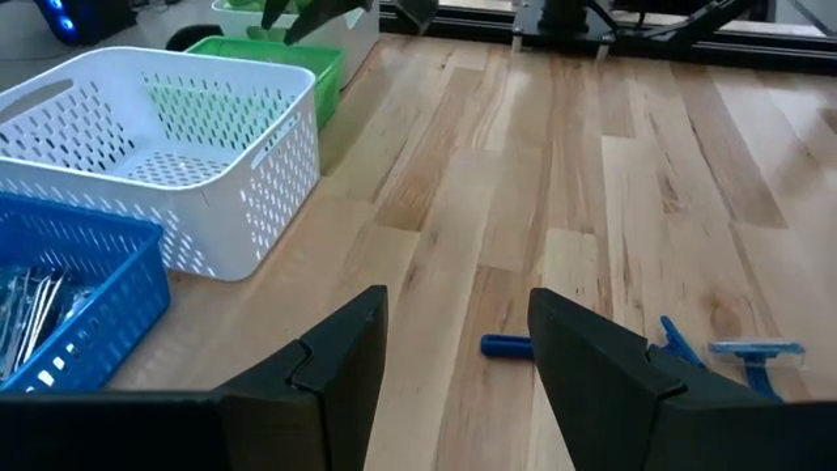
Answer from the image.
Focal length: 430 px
Query: The blue basket near (x=92, y=242) would linger in the frame longest under a pan in which direction, left or right?
Result: left
Query: If the white bin near (x=158, y=136) were slid straight up to the top edge of the photo, would it still be in the right half?
Result: no
Query: If the white bin near (x=158, y=136) were nudged away from the picture's centre line, which way would it travel, right or left?
Result: left
Query: Which way should the gripper drift, right or left, to steer clear of the blue basket near (x=92, y=242)?
Result: right
